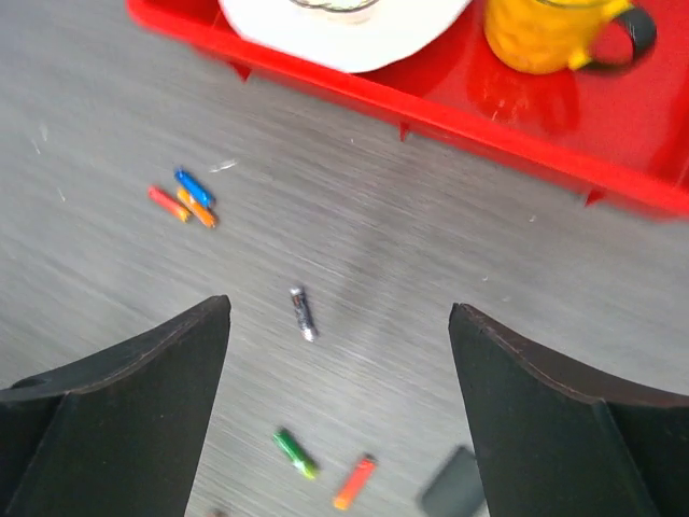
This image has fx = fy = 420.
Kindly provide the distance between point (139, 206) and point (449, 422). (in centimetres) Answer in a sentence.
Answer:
The segment joining point (139, 206) and point (449, 422) has a length of 31.5 centimetres.
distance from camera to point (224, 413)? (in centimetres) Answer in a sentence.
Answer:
Relative to the camera, point (224, 413) sits at a depth of 34.3 centimetres.
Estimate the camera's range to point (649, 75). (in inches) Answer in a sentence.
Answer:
Point (649, 75) is at a depth of 12.1 inches.
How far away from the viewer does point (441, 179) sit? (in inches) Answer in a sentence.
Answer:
The depth of point (441, 179) is 13.0 inches.
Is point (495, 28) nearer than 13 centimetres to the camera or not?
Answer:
no
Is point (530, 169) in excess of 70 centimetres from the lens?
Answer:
no
